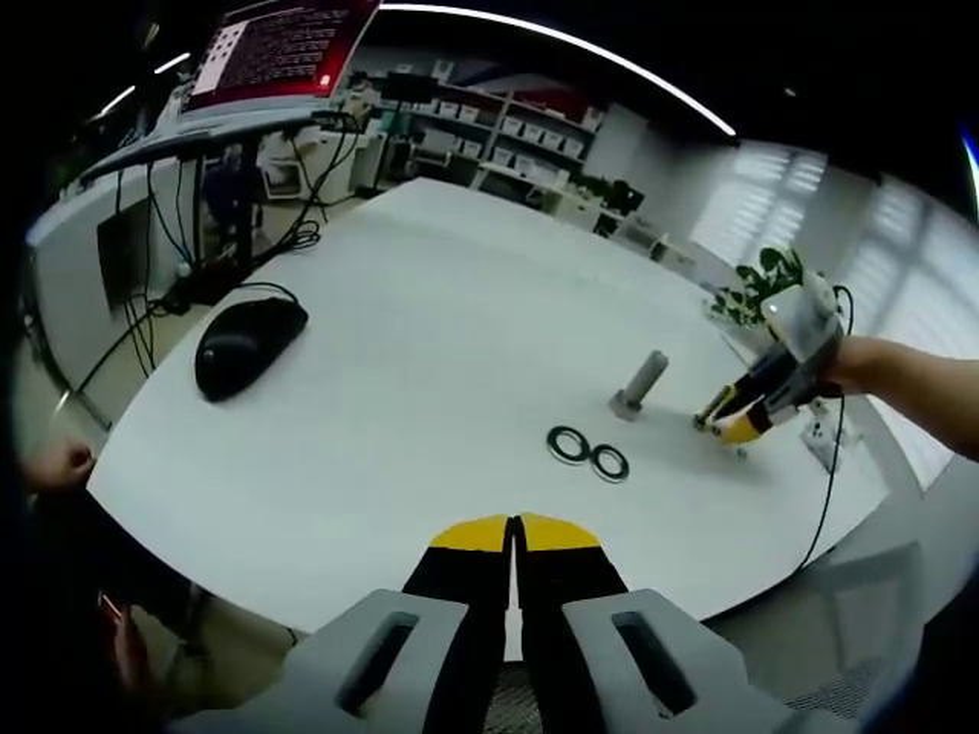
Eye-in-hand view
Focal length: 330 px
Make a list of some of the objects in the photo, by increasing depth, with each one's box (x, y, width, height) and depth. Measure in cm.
1. black computer mouse: [194, 298, 115, 104], 17.4 cm
2. green potted plant: [710, 248, 95, 101], 73.7 cm
3. shelving unit: [402, 83, 195, 87], 391.3 cm
4. white storage box: [581, 107, 23, 25], 392.5 cm
5. white storage box: [462, 141, 20, 18], 433.3 cm

